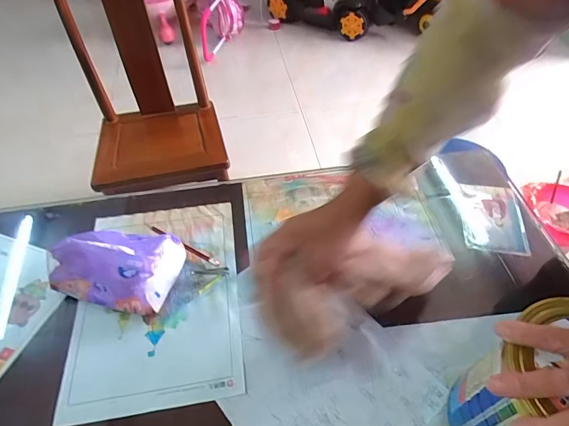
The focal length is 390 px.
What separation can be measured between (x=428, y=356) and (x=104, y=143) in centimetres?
108.2

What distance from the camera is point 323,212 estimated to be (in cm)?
38.4

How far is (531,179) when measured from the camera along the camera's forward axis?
1.054 m

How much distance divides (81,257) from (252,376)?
10.21 inches

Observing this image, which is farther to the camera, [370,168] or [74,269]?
[74,269]

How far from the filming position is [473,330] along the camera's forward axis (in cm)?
48.3

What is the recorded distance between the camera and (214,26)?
1952 mm

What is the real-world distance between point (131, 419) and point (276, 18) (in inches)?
79.46

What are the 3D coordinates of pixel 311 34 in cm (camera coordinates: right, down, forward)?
(13.6, -88.4, 192.3)

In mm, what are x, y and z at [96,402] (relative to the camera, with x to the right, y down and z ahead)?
(-213, 216, 457)

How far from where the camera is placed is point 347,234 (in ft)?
1.254

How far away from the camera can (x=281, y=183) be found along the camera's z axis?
25.87 inches

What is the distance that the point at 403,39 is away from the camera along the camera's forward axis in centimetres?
193.2

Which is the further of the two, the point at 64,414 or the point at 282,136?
the point at 282,136

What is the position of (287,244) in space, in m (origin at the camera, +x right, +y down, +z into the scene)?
(0.003, 0.030, 0.380)

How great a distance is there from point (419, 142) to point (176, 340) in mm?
372

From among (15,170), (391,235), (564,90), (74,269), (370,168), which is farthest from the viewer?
(15,170)

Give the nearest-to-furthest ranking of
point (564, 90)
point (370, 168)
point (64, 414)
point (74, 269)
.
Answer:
1. point (370, 168)
2. point (64, 414)
3. point (74, 269)
4. point (564, 90)

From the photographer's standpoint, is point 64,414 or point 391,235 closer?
point 64,414

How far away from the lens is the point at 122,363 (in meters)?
0.485

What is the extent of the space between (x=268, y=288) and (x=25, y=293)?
1.203ft

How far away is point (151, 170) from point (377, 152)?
32.14 inches

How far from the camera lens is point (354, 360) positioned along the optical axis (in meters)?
0.471
